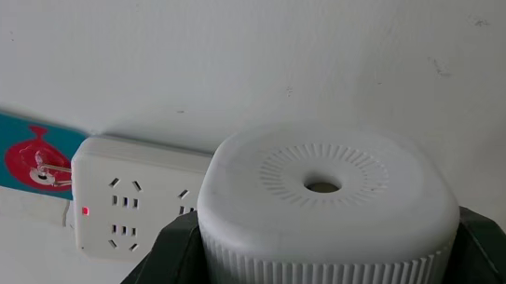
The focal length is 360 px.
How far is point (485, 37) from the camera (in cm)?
21.8
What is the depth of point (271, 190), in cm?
7.9
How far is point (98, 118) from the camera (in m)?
0.26
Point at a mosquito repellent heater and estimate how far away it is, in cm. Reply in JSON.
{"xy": [329, 223], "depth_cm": 6.9}
